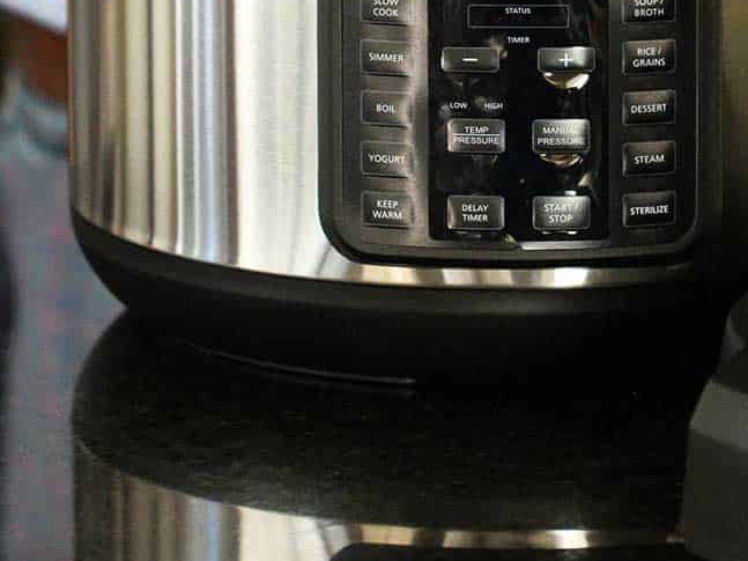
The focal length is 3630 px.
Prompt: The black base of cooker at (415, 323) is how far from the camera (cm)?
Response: Somewhere near 115.5 cm.

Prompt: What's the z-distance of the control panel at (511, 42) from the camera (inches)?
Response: It's about 44.5 in away.

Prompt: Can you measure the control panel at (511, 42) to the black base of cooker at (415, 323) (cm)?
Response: The distance is about 9.9 cm.

